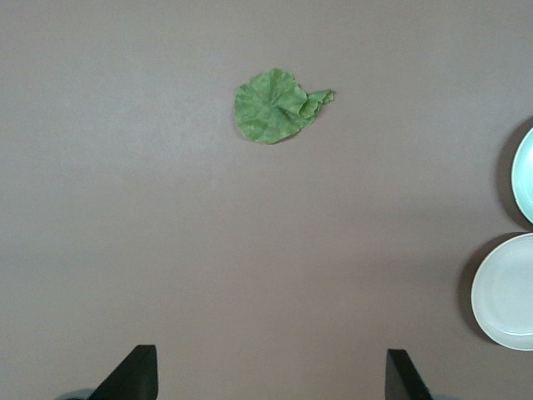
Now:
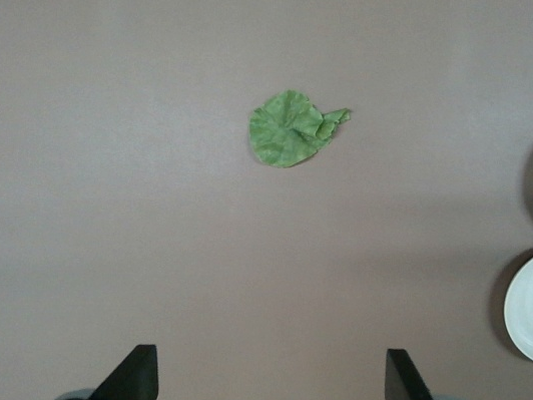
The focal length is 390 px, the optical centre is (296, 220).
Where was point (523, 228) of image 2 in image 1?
[494, 215]
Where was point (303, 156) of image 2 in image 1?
[285, 134]
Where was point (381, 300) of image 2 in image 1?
[355, 278]
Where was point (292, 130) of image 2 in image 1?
[276, 108]
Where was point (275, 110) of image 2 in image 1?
[260, 88]
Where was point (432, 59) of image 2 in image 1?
[415, 47]
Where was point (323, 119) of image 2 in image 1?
[306, 99]
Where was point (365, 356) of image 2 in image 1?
[337, 332]
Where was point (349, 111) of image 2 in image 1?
[332, 93]
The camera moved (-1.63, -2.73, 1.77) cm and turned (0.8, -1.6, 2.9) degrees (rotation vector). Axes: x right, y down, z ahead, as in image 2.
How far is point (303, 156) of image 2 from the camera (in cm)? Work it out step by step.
In image 1: (285, 134)
Lens distortion: small
Corrected for the turn = (285, 134) rotated by (-0.8, 1.6, -2.9) degrees = (292, 140)
Disparity in y = 140 - 156 = -16 px
Pixels from centre = 140 - 220 = -80 px
Depth = (focal length · move down - pixels from centre · move ahead) / disparity = (390 · (-2.73) - (-80) · 1.77) / (-16) = (-1064.7 - (-141.6)) / (-16) = -923.1 / (-16) = 57.7 cm
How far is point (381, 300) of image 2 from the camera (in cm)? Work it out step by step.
In image 1: (355, 278)
Lens distortion: small
Corrected for the turn = (355, 278) rotated by (-0.8, 1.6, -2.9) degrees = (369, 281)
Disparity in y = 281 - 300 = -19 px
Pixels from centre = 281 - 220 = 61 px
Depth = (focal length · move down - pixels from centre · move ahead) / disparity = (390 · (-2.73) - 61 · 1.77) / (-19) = (-1064.7 - 107.97) / (-19) = -1172.67 / (-19) = 61.7 cm
